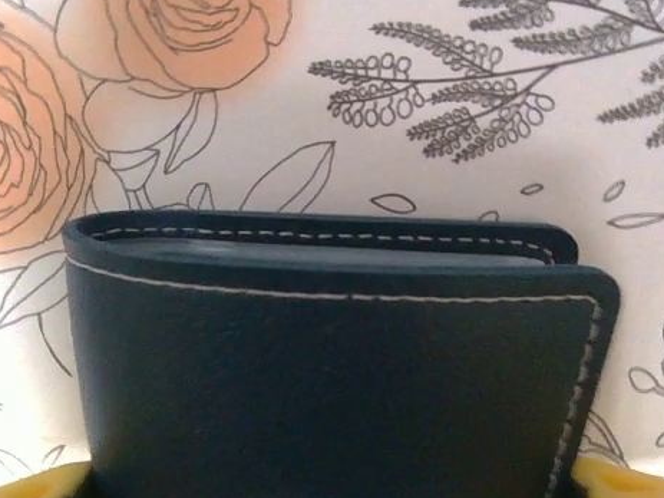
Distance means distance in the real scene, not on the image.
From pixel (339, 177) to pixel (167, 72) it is 29 mm.
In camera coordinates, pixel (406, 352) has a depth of 65 mm.
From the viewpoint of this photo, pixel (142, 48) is 81 mm away.
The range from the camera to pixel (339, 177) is 86 mm.
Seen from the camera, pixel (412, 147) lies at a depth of 85 mm.
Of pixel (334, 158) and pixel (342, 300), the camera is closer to pixel (342, 300).
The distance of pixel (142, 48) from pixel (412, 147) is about 42 mm.
